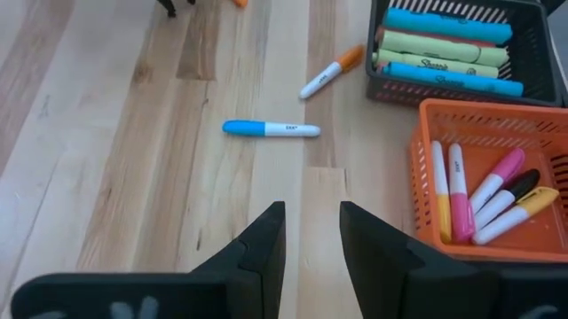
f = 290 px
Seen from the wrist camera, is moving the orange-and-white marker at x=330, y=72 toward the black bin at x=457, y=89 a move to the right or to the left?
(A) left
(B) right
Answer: B
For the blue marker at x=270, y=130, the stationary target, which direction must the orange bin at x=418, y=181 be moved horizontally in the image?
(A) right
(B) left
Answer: B
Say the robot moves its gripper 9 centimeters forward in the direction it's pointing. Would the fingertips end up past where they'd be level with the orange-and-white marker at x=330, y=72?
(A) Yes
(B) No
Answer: B
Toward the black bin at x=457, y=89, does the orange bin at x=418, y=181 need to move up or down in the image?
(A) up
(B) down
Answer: A
